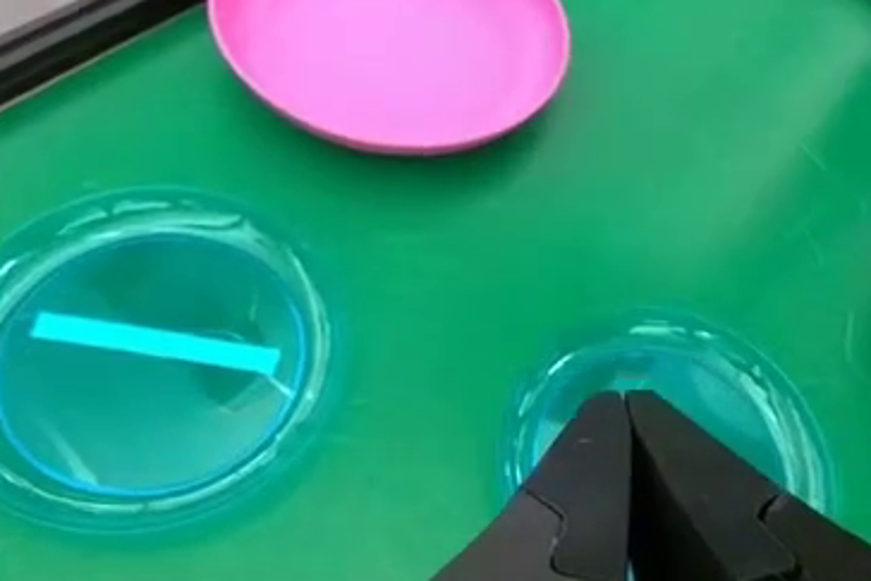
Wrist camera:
### Move the end effector until it points at the opaque pink plate seen at <386, 17> — how far in each direction, sideways and vertical (centimeters)?
Left by 10.5cm, then up by 5.8cm

### would 20cm of forward travel leave the gripper short of the opaque pink plate seen at <386, 17>
Yes

